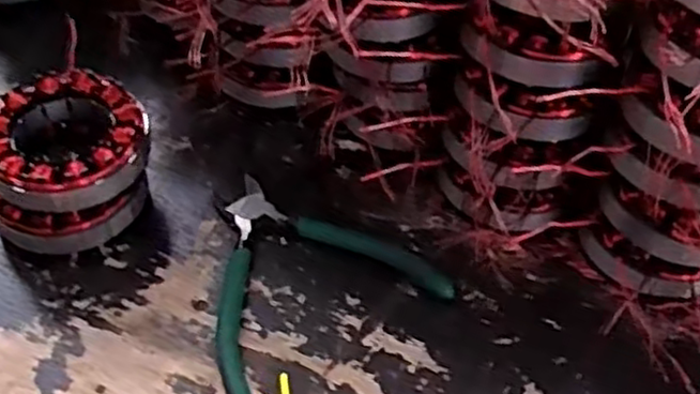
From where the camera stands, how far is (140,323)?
0.415m

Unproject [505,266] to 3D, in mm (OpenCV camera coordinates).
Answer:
(91, 40, 443)

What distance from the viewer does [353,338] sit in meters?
0.412

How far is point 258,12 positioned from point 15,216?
7.08 inches

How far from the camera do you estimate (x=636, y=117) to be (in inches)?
14.54

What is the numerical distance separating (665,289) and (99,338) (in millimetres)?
308

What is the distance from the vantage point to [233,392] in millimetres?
381

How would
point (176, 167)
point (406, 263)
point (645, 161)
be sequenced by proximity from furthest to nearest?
1. point (176, 167)
2. point (406, 263)
3. point (645, 161)

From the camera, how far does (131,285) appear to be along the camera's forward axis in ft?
1.403

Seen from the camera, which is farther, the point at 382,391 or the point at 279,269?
the point at 279,269

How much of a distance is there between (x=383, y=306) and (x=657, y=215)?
15.2 centimetres

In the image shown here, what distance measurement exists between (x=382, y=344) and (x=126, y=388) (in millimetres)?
133

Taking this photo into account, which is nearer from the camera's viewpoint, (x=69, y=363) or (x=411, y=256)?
(x=69, y=363)

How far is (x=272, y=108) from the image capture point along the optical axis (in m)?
0.508

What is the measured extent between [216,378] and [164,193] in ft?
0.440

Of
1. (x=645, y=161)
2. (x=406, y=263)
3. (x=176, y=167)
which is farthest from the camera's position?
(x=176, y=167)

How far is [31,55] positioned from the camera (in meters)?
0.557

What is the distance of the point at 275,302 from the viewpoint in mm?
425

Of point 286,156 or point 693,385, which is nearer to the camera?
point 693,385

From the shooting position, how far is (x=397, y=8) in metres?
0.413

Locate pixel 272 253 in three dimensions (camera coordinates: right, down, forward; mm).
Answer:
(-45, 33, 448)

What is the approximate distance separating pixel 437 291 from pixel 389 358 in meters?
0.045

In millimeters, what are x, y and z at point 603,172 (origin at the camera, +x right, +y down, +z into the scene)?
(139, -13, 418)
